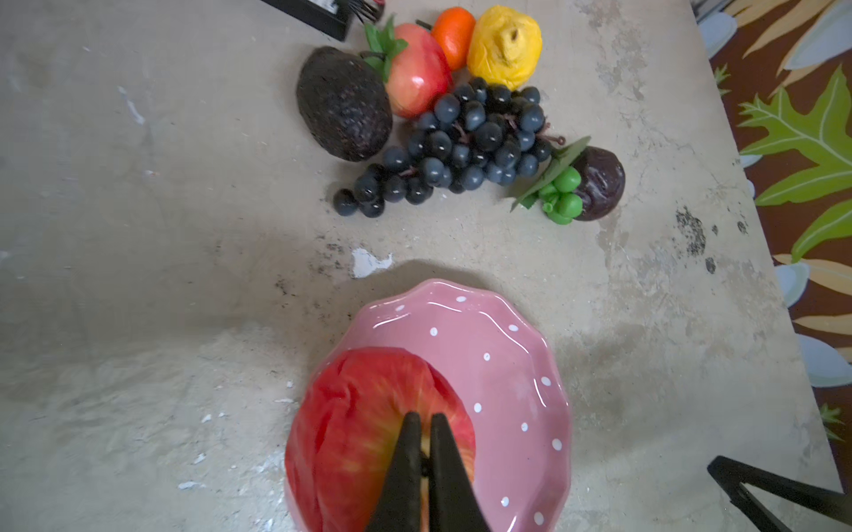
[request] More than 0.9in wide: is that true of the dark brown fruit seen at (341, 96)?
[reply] yep
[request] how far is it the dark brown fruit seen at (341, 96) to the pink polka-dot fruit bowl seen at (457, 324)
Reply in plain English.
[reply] Roughly 6.4in.
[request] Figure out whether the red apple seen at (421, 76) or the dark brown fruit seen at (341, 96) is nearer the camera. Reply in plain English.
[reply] The dark brown fruit is the nearer one.
